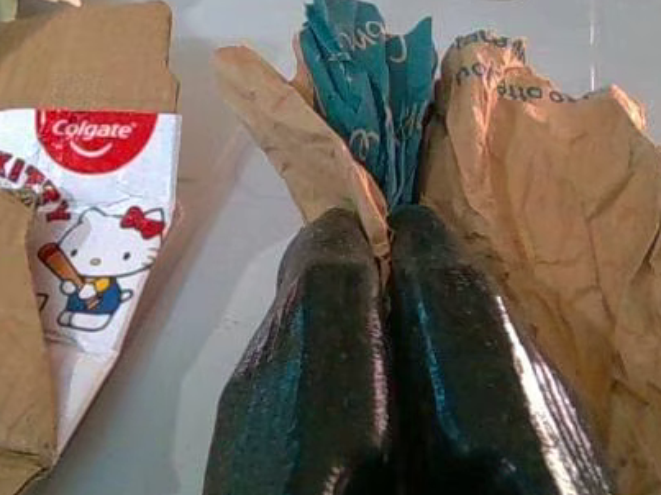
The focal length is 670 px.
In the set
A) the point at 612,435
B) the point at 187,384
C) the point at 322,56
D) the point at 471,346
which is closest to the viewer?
the point at 471,346

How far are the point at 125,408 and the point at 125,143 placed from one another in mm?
63

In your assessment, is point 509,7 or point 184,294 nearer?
point 184,294

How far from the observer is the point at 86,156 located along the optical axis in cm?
16.0

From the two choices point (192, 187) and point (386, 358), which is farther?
point (192, 187)

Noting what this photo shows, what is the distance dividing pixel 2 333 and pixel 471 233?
0.301 feet

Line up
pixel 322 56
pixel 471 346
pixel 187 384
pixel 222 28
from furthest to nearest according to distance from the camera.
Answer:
pixel 222 28
pixel 187 384
pixel 322 56
pixel 471 346

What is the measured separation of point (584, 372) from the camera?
9.7cm

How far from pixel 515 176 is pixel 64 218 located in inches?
3.98

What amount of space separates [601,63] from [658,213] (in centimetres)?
17.7

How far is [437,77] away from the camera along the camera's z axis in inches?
4.82

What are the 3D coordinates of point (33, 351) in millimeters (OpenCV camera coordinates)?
(-57, 20, 129)

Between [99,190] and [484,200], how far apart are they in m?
0.09

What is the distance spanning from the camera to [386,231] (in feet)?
0.30

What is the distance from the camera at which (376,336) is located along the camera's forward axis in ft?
0.22

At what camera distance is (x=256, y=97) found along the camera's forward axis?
11.0 centimetres

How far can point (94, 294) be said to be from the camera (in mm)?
139

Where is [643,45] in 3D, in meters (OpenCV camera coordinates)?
(0.126, -0.082, 0.266)

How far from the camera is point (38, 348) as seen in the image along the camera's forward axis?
12.9cm

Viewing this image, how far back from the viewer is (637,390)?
0.09 metres

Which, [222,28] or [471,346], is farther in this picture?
[222,28]

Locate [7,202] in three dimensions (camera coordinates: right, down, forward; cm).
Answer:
(-7.4, -1.0, 14.9)
